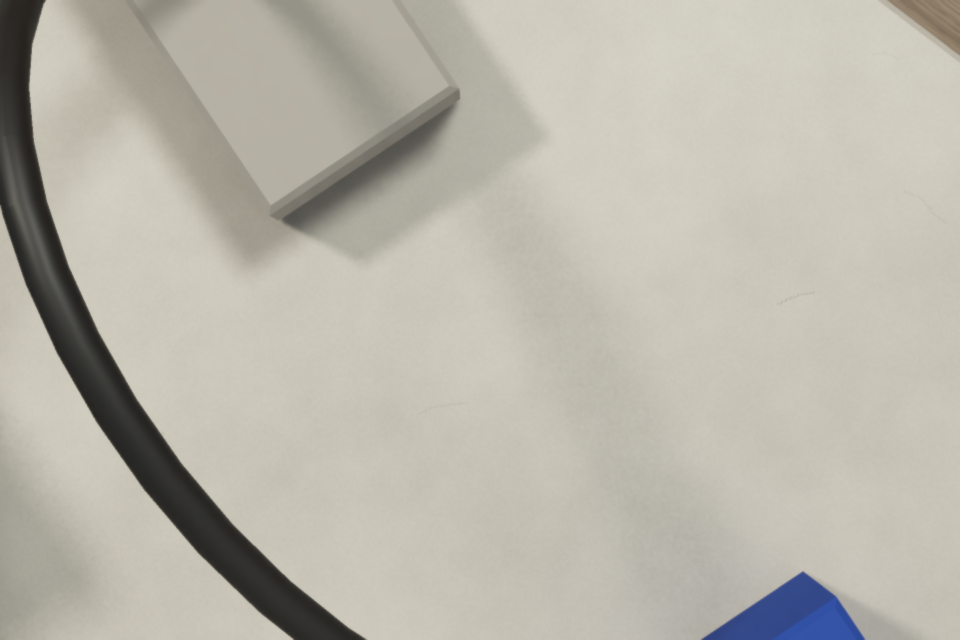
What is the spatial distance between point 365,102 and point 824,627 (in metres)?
0.187

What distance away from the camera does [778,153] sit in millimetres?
803

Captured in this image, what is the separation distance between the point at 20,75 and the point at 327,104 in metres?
0.170

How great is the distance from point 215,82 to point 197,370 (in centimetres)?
8.9

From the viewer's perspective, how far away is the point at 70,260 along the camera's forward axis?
80.3 centimetres

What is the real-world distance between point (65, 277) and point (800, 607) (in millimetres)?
246

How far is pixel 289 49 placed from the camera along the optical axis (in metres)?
0.763

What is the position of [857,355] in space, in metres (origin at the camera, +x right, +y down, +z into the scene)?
(0.108, 0.010, 0.802)

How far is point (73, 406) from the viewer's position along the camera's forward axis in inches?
31.59

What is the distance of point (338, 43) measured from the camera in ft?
2.503

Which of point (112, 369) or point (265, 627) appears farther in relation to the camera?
point (265, 627)

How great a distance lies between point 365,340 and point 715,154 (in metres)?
0.113

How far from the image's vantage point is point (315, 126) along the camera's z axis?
0.763 meters

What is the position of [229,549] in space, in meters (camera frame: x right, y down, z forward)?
(-0.054, 0.049, 0.603)

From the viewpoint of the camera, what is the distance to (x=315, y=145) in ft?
2.503

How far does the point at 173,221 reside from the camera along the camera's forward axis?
2.633 ft

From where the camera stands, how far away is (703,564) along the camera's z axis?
802 mm

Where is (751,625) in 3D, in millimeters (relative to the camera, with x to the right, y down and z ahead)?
(74, 83, 767)

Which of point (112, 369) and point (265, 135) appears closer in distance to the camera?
point (112, 369)

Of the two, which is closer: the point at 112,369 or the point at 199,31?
the point at 112,369

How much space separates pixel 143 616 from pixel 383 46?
178 millimetres
